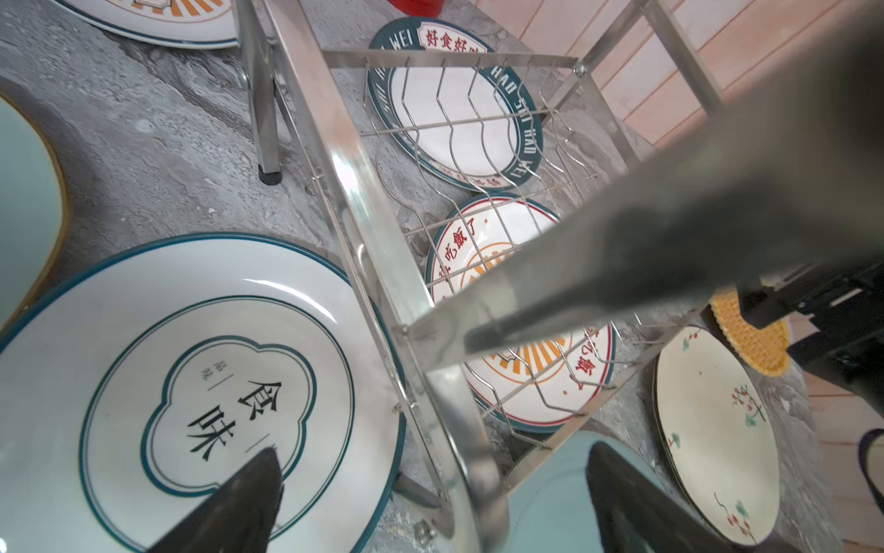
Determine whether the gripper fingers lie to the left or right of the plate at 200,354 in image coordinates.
right

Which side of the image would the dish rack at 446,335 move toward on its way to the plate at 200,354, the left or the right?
left

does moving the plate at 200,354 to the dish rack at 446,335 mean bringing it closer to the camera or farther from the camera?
closer

